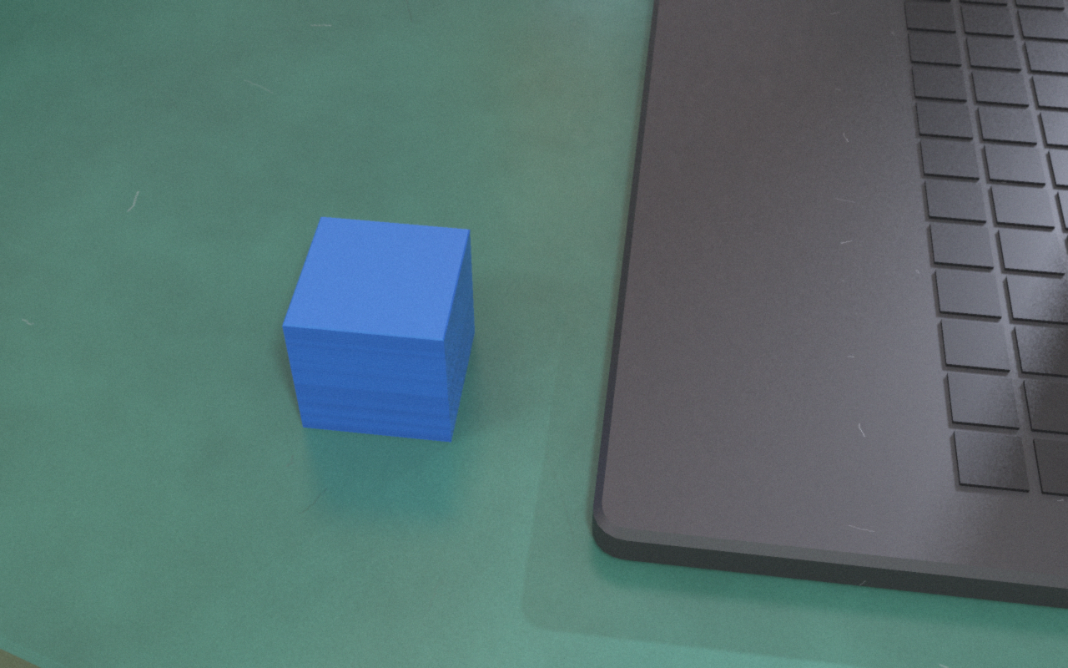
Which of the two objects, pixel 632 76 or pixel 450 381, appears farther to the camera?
pixel 632 76

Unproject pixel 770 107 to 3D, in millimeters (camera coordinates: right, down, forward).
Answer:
(74, -71, 408)

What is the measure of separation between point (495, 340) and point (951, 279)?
0.125 meters

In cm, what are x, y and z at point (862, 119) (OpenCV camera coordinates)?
(10.2, -6.6, 40.3)

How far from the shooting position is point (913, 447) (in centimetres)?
31.6

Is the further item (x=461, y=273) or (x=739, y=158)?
(x=739, y=158)

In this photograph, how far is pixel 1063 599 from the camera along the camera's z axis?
0.966 feet

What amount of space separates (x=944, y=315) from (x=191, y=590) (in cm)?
20.4

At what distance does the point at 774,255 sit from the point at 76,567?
199 millimetres

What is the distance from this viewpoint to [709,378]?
1.085 feet

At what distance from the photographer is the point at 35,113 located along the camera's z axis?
0.425 metres

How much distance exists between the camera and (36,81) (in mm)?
436

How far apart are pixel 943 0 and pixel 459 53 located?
16.8cm

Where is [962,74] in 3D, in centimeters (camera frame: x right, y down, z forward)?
(13.8, -8.3, 41.8)

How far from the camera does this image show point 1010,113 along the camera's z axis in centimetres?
40.4

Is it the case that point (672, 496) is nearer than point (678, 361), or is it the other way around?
point (672, 496)

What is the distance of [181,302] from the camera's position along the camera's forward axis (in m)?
0.366

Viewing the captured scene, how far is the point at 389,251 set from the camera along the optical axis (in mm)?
324

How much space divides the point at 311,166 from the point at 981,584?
0.759ft

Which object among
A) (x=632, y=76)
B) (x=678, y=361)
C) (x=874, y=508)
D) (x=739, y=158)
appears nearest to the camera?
(x=874, y=508)

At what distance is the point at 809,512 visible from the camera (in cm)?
30.3

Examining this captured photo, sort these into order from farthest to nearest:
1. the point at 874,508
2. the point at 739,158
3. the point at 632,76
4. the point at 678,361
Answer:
the point at 632,76
the point at 739,158
the point at 678,361
the point at 874,508
